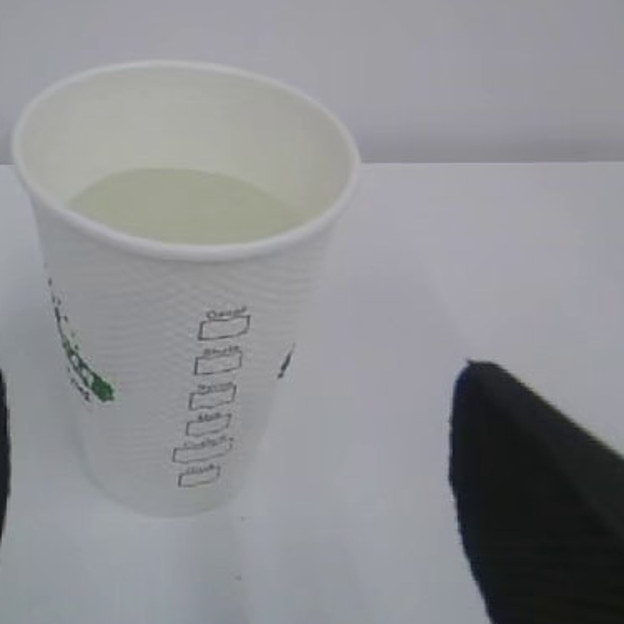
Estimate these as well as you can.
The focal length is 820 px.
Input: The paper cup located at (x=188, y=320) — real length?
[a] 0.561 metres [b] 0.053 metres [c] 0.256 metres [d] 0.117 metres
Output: d
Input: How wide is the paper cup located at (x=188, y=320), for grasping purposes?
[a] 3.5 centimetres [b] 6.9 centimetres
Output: b
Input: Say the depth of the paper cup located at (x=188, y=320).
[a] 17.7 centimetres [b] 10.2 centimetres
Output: a
